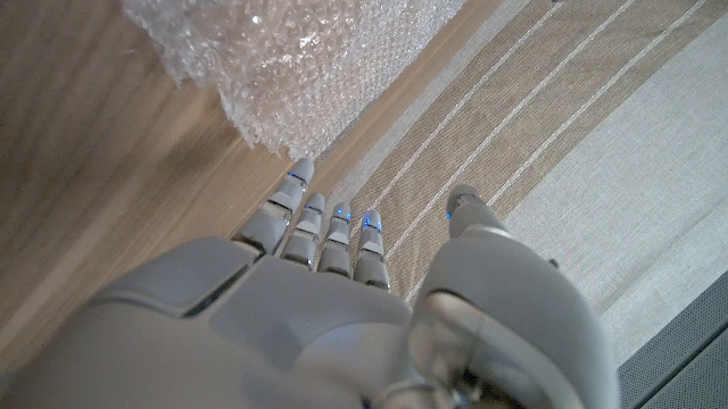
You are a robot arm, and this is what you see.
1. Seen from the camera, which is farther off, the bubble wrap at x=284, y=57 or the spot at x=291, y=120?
spot at x=291, y=120
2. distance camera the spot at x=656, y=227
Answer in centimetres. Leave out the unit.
62.4
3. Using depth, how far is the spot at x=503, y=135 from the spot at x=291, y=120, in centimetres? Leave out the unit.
58.1
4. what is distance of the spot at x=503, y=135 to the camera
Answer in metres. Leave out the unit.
0.634
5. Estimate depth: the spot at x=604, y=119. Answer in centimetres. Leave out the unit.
61.9
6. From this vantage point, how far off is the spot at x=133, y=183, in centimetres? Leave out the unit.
15.5
